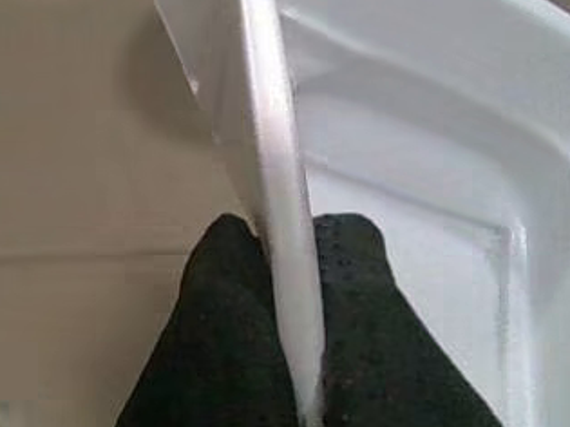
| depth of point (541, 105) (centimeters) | 17.0 |
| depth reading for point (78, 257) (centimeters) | 81.7 |
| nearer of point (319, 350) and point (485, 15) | point (319, 350) |
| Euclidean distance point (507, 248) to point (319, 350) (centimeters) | 11.6 |
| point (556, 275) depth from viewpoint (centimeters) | 17.8 |
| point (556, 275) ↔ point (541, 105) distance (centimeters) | 4.0 |
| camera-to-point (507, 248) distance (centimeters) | 17.3 |
